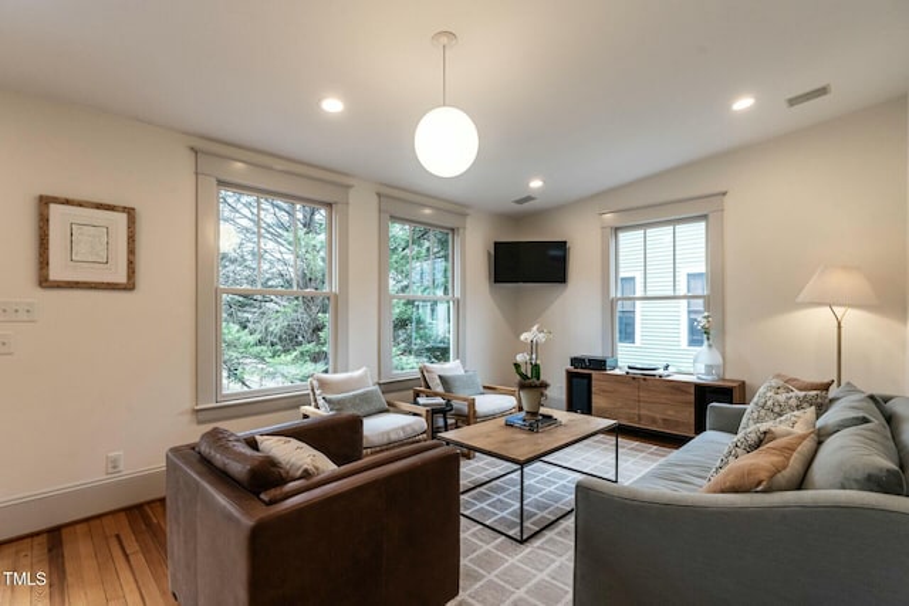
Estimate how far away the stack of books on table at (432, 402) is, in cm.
396.3
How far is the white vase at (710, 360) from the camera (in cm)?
397.3
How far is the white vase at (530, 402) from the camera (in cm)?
306.6
